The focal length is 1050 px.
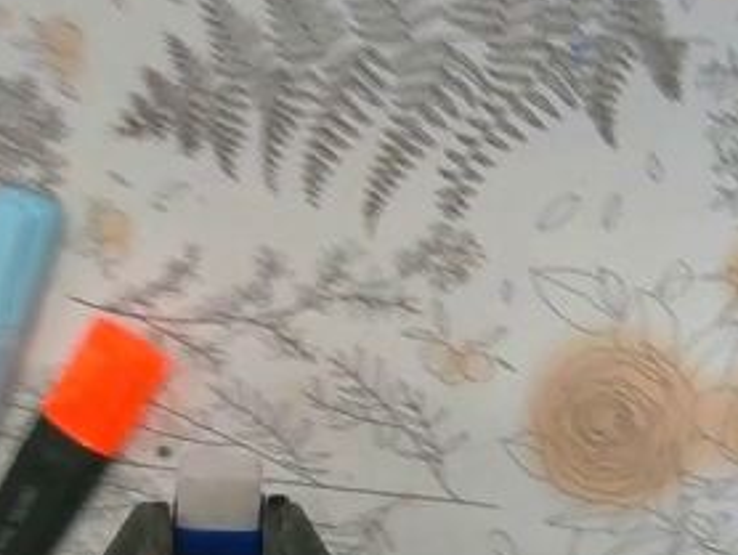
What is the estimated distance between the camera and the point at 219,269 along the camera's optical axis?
30.3cm

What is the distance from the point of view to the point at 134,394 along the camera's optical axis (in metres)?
0.292

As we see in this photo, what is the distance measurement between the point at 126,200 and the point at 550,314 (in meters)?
0.127

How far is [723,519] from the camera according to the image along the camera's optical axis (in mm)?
275

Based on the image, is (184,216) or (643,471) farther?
(184,216)

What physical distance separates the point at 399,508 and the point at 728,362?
0.093 m

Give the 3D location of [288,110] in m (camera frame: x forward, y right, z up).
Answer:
(0.304, -0.024, 0.047)

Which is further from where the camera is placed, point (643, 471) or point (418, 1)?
point (418, 1)

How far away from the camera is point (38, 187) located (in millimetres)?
315

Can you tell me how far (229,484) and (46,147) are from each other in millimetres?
209

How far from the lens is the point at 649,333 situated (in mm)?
282

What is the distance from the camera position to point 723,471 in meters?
0.276

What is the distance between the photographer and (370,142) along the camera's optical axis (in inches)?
11.77

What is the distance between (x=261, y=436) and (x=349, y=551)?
1.61 inches

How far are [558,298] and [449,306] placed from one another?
29 mm

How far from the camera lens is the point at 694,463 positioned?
277mm

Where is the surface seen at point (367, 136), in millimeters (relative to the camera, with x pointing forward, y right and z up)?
(299, -1, 39)

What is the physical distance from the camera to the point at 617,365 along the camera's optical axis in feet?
0.928

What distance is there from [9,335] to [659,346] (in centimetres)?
18.3

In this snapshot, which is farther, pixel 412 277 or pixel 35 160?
pixel 35 160

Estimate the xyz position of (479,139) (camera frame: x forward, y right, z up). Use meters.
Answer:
(0.294, 0.029, 0.037)
